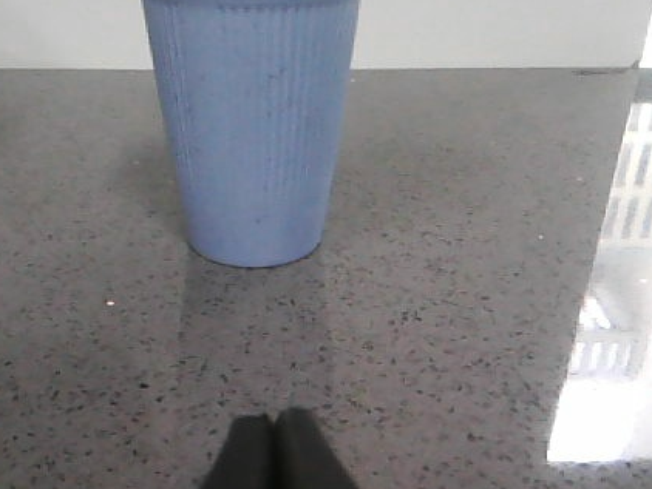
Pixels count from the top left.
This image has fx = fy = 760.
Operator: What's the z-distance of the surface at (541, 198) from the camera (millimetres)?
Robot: I'd say 372 millimetres.
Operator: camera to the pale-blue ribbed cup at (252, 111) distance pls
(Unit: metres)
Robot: 0.256 metres or so.
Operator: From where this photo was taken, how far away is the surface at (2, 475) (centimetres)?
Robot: Maybe 19.3 centimetres.
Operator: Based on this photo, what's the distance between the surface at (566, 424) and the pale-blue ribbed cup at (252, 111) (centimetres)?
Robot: Best guess: 13.8 centimetres.
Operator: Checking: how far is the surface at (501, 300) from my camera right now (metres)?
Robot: That's 0.286 metres.
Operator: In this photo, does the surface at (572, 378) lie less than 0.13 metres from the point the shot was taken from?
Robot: No.
